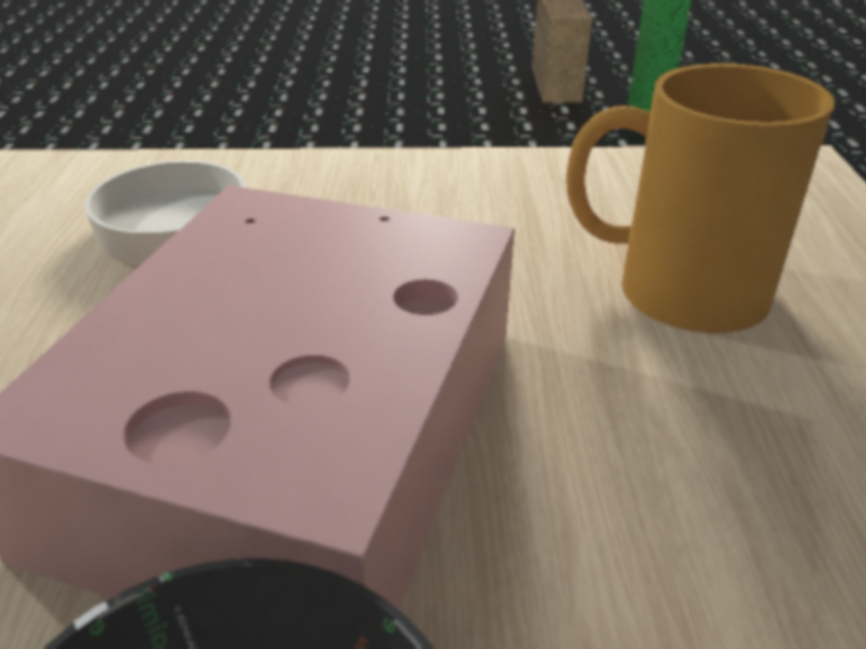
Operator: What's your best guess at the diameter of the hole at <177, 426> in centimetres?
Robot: 3.5
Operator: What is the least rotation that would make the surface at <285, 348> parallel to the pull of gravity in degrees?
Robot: 89
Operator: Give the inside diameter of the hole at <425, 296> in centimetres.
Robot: 2.6
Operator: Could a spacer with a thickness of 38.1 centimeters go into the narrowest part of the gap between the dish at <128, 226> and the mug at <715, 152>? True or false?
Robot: false
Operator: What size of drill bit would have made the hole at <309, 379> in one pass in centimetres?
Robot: 2.8
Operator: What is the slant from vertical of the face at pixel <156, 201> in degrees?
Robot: 88
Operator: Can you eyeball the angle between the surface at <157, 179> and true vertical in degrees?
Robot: 7
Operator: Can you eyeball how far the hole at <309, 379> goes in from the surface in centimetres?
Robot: 0.4
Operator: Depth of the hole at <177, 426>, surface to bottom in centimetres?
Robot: 0.6
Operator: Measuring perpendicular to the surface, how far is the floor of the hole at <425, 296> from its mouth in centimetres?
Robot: 0.9
